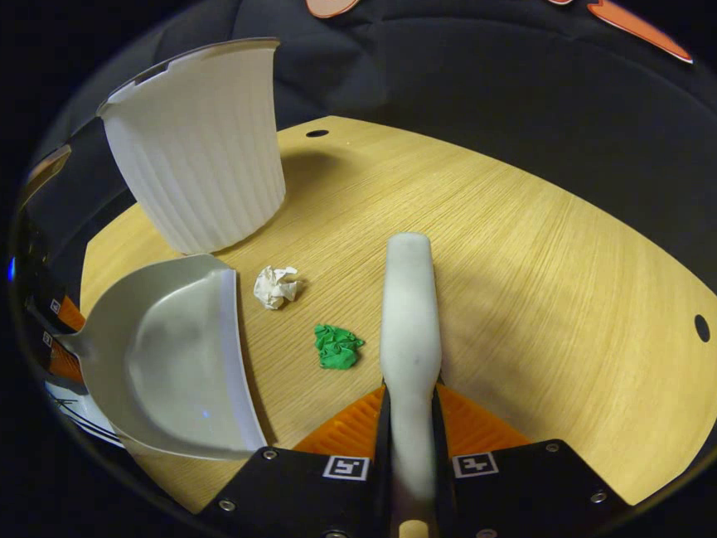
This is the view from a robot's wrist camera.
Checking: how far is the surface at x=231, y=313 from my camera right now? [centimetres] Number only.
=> 20.8
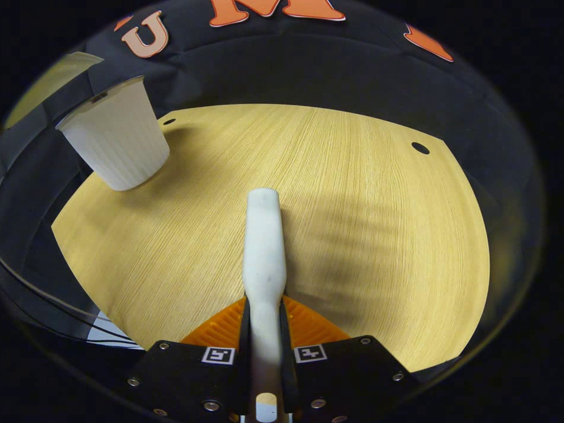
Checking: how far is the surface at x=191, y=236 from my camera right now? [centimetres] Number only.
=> 22.1
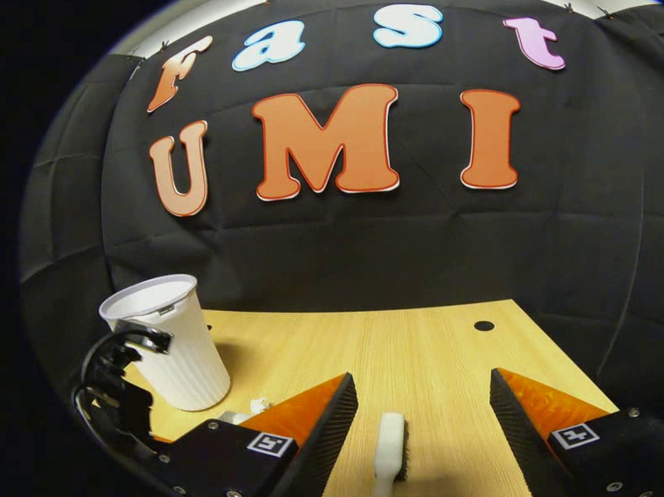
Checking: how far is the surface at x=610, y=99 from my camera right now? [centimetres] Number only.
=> 33.8
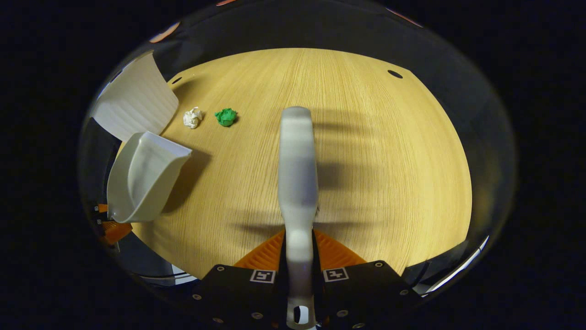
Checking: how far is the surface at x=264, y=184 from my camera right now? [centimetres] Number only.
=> 17.0
